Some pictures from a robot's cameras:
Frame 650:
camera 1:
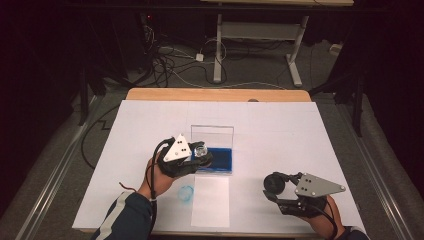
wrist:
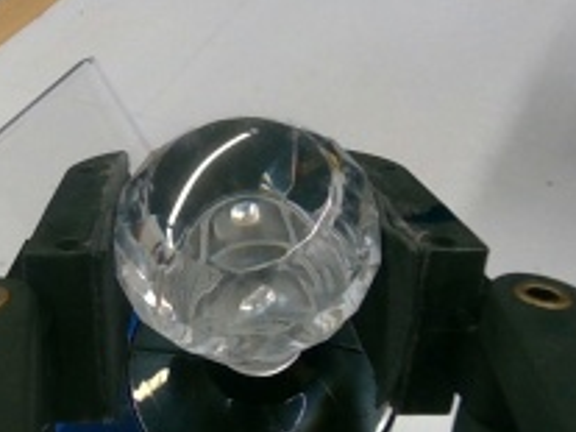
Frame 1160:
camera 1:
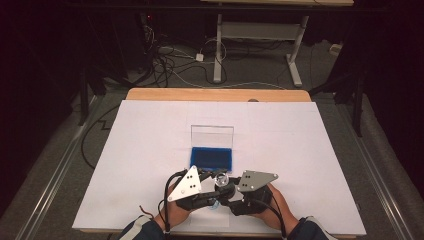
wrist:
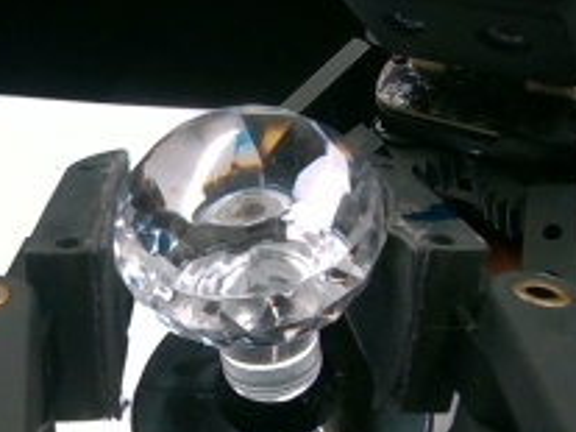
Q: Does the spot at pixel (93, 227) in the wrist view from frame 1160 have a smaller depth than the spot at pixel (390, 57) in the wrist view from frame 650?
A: yes
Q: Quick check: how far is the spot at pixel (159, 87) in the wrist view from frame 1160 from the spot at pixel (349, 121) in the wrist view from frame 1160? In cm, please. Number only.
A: 110.1
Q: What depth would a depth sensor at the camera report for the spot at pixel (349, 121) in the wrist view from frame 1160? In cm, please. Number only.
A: 15.9
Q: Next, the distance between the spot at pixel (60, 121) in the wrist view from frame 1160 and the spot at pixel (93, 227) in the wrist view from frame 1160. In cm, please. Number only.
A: 46.1
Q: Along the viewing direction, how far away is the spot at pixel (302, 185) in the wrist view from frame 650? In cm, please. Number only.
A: 8.7
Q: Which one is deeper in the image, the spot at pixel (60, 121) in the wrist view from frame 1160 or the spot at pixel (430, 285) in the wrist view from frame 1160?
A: spot at pixel (60, 121) in the wrist view from frame 1160
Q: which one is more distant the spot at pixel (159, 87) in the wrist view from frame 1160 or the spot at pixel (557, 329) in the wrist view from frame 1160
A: spot at pixel (159, 87) in the wrist view from frame 1160
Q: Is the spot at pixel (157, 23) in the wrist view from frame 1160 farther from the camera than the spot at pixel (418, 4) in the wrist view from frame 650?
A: yes
